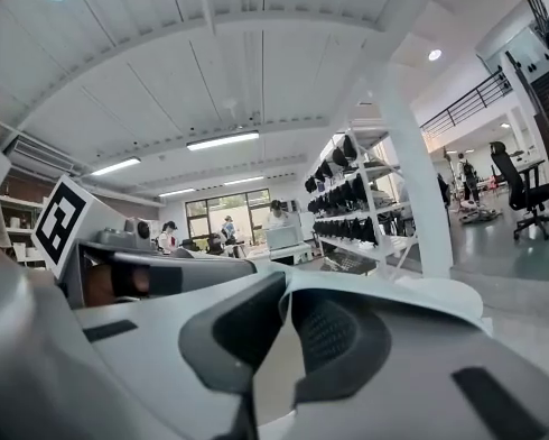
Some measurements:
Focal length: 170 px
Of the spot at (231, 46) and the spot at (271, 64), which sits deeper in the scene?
the spot at (271, 64)
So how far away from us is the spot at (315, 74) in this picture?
1.66 metres
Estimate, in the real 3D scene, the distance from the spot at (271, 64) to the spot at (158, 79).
1.34 metres
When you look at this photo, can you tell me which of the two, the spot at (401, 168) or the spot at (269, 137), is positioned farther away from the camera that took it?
the spot at (269, 137)
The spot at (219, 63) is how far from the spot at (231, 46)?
0.26 metres
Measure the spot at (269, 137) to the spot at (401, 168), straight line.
2.64 metres
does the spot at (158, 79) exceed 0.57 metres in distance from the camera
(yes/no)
yes
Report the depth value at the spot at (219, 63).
1.35 metres
